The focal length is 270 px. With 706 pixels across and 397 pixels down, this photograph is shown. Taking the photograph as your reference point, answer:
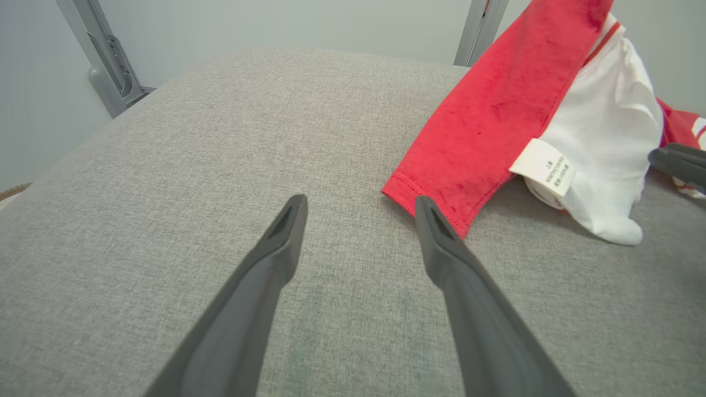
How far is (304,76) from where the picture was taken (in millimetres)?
307

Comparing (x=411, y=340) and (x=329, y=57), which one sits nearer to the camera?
(x=411, y=340)

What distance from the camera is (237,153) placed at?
210mm

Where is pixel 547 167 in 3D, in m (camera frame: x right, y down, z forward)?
(0.108, -0.011, 0.149)

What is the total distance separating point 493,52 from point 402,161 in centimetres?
10.3

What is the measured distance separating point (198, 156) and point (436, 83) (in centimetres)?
25.7

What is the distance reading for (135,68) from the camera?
82.4cm

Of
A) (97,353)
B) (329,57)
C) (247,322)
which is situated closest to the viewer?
(247,322)

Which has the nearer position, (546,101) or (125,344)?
(125,344)

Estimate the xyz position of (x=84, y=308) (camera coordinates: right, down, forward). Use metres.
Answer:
(-0.140, 0.063, 0.131)

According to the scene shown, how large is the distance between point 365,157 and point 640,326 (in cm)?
18.9

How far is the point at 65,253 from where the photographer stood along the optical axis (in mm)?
150

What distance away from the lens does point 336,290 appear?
0.14 meters

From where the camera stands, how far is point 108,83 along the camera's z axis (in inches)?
23.58

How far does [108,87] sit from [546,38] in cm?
82.5

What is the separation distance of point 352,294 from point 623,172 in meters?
0.20

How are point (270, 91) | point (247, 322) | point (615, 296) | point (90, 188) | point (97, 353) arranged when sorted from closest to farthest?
point (247, 322), point (97, 353), point (615, 296), point (90, 188), point (270, 91)

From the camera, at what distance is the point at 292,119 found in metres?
0.24

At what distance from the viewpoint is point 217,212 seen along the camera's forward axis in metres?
0.17

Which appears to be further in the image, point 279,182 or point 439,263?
point 279,182

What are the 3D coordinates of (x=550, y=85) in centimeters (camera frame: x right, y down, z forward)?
(12.5, -6.4, 16.9)

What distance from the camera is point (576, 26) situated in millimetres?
168

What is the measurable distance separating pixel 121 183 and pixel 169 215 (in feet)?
0.18
